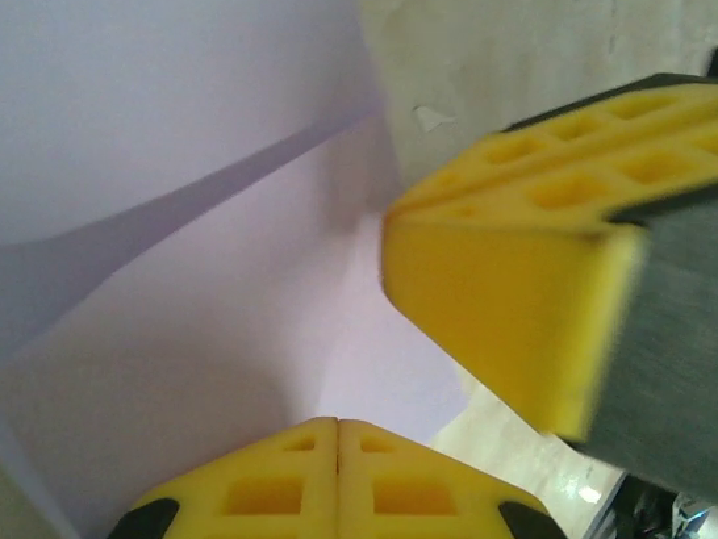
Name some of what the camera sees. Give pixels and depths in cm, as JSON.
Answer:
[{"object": "paper", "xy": [186, 136], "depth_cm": 8.8}]

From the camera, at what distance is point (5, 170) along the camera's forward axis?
0.070 meters

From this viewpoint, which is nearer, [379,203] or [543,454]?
[379,203]

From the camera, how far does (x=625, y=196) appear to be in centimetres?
6.9

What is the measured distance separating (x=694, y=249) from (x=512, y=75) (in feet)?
0.353

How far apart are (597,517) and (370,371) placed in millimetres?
207

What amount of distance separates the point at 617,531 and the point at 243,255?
0.959ft

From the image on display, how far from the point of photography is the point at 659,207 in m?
0.065

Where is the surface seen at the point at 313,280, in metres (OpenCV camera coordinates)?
(-0.010, 0.002, 0.113)

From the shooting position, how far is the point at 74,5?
7.3 cm

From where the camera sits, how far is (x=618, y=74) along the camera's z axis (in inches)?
8.24

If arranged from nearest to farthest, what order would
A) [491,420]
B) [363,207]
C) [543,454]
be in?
[363,207] < [491,420] < [543,454]

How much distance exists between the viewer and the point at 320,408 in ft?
0.395

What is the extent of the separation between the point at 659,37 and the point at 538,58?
110 millimetres

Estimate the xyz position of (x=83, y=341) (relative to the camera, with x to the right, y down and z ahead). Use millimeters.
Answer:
(-44, 12, 81)

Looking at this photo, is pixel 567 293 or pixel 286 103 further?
pixel 286 103

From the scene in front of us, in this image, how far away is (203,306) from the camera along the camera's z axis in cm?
9.5

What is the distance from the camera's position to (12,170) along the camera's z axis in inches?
2.79
